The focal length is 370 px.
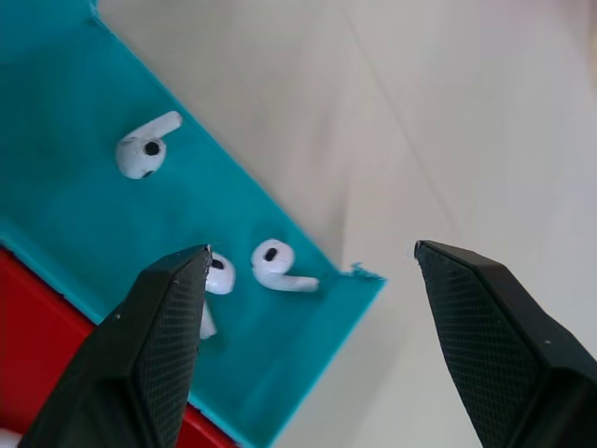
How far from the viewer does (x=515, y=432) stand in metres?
0.061

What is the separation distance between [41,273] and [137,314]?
5.9cm

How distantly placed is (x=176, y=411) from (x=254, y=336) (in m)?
0.094

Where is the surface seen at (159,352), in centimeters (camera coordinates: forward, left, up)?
(6.3, 2.3, -2.2)

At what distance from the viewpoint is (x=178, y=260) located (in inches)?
3.35

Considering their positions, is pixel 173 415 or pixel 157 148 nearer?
pixel 173 415

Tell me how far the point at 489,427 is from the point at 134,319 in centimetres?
6.8

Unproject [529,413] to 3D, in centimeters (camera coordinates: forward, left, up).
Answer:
(5.8, -3.8, -3.1)

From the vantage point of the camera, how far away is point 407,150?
0.221m

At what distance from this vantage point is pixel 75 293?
0.355ft

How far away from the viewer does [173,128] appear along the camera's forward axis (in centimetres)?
15.9

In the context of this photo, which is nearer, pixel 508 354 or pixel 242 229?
pixel 508 354

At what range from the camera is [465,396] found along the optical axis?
0.247 ft

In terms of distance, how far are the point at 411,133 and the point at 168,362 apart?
201 mm

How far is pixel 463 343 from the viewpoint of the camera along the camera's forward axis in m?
0.076

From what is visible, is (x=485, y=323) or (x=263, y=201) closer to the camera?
(x=485, y=323)

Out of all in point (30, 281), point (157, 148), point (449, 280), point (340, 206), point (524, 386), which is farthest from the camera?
point (340, 206)

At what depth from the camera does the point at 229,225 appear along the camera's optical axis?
172 millimetres

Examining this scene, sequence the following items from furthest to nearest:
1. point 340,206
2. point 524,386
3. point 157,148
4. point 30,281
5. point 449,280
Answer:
point 340,206 → point 157,148 → point 30,281 → point 449,280 → point 524,386

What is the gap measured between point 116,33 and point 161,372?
0.152m

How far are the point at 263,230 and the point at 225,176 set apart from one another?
0.102 ft

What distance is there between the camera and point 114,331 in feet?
0.205

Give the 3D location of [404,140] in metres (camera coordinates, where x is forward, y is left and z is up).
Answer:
(0.221, -0.067, 0.050)
